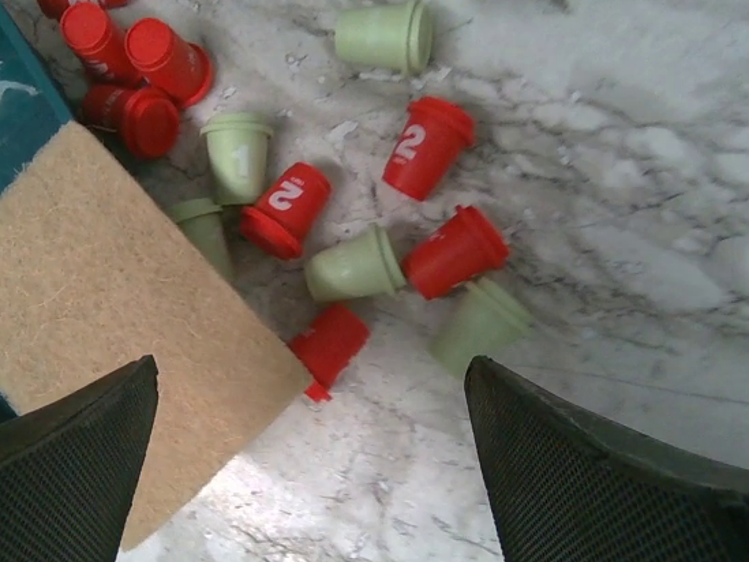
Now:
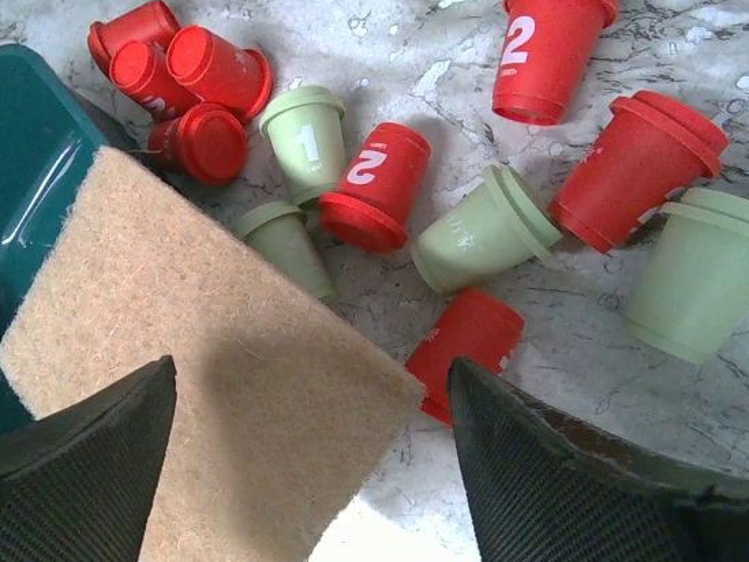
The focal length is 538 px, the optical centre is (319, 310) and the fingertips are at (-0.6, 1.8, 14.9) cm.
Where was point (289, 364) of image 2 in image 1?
[221, 347]
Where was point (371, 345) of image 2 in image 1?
[284, 348]
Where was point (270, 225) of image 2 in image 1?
[199, 218]
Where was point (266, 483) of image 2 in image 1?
[191, 426]
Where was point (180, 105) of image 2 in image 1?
[121, 74]
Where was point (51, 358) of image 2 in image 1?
out of view
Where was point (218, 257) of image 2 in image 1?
[175, 253]
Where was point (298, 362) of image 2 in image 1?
[228, 347]
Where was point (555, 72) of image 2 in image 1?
[428, 172]
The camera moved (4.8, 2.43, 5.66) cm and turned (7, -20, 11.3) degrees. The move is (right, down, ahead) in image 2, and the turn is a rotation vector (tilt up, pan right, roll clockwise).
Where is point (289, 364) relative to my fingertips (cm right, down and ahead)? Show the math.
In image 1: (221, 347)
Lens distortion: small
Corrected for the turn = (221, 347) rotated by (-7, 20, -11.3) degrees = (426, 414)
Shift in x = 426 − 289 = 137 px
Pixels from centre = 426 − 319 = 107 px
Depth = (focal length × move right − pixels from centre × move ahead) / shift = (538 × 4.8 − 107 × 5.66) / 137 = (2582.4 − 605.62) / 137 = 1976.78 / 137 = 14.4 cm
Right of the camera = (x − centre x) × depth / focal length = (289 − 319) × 14.4 / 538 = -0.8 cm
Down from the camera = (y − centre y) × depth / focal length = (364 − 310) × 14.4 / 538 = 1.4 cm
Offset = (right, down, depth) − fingertips = (-0.8, 1.4, 14.4) − (-0.6, 1.8, 14.9) = (-0.2, -0.4, -0.5) cm
Would closing now pinch that exact spot? yes
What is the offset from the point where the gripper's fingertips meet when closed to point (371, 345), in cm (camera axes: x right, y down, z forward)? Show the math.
In image 1: (284, 348)
Lens distortion: small
Corrected for the turn = (284, 348) rotated by (-7, 20, -11.3) degrees = (492, 405)
Shift in x = 492 − 371 = 121 px
Pixels from centre = 492 − 319 = 173 px
Depth = (focal length × move right − pixels from centre × move ahead) / shift = (538 × 4.8 − 173 × 5.66) / 121 = (2582.4 − 979.18) / 121 = 1603.22 / 121 = 13.2 cm
Right of the camera = (x − centre x) × depth / focal length = (371 − 319) × 13.2 / 538 = 1.3 cm
Down from the camera = (y − centre y) × depth / focal length = (345 − 310) × 13.2 / 538 = 0.9 cm
Offset = (right, down, depth) − fingertips = (1.3, 0.9, 13.2) − (-0.6, 1.8, 14.9) = (1.9, -0.9, -1.7) cm
Would closing now pinch that exact spot? no
